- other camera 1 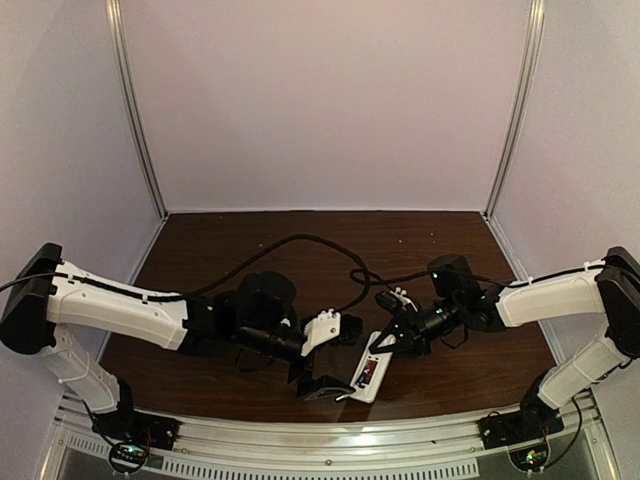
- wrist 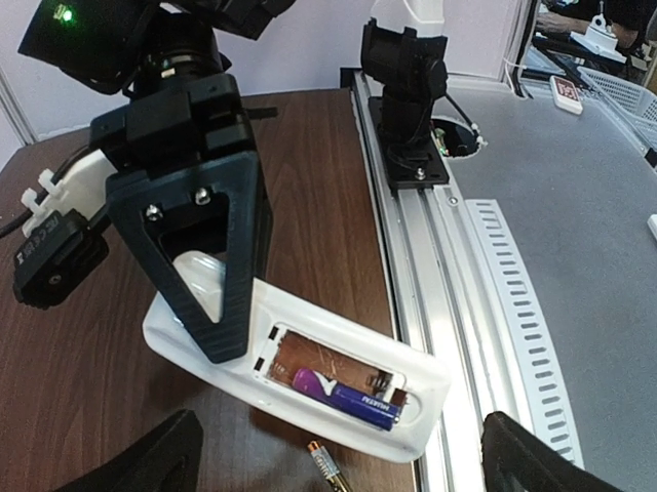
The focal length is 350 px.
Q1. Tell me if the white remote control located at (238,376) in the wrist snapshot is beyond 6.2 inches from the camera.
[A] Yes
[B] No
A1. B

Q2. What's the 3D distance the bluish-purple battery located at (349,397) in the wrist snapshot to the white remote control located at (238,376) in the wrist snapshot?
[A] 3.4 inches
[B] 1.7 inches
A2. B

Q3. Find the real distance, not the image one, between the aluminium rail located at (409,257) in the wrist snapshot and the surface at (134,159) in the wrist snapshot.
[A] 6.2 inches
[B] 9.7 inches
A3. B

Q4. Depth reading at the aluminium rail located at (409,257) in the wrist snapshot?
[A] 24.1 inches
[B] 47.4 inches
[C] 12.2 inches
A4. C

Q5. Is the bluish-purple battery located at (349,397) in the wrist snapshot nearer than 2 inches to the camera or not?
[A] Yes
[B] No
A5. B

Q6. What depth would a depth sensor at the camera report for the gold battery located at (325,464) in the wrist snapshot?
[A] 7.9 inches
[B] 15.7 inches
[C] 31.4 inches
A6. A

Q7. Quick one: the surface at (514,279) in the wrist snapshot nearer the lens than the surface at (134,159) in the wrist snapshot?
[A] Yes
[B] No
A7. B

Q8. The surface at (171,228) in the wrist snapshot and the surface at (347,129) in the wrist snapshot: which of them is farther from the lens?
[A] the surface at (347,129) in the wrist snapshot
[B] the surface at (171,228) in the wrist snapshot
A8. A

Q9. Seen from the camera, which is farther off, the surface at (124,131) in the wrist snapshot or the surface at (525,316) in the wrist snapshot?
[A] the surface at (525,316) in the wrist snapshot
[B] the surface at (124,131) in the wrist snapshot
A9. A

